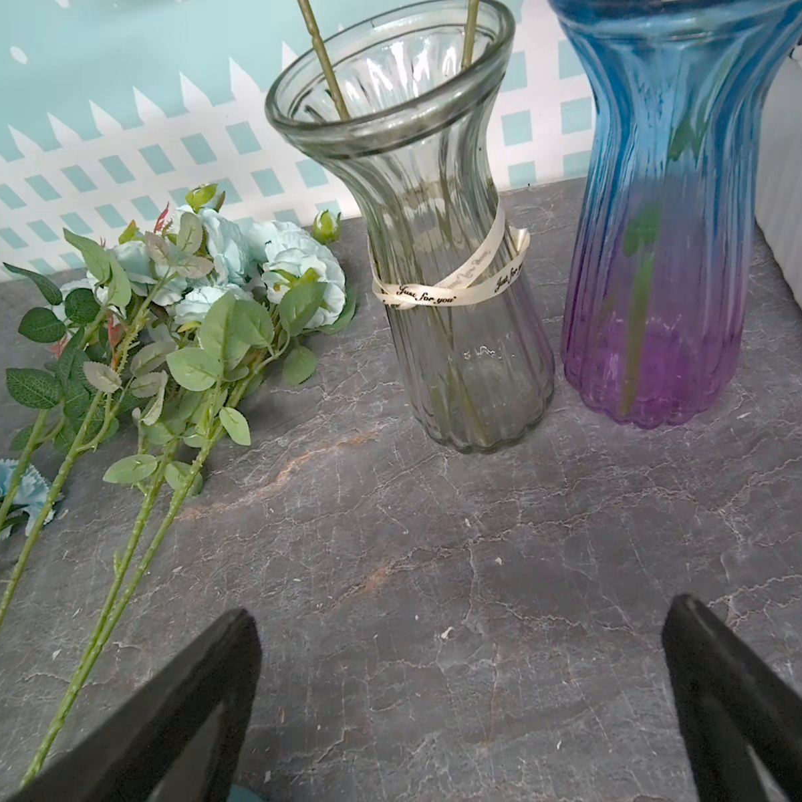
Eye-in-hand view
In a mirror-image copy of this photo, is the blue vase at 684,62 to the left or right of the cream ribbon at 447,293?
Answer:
Left.
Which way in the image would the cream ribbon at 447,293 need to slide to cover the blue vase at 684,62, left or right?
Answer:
Right.
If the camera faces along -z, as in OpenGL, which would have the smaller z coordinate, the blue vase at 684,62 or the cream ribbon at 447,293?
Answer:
The cream ribbon.
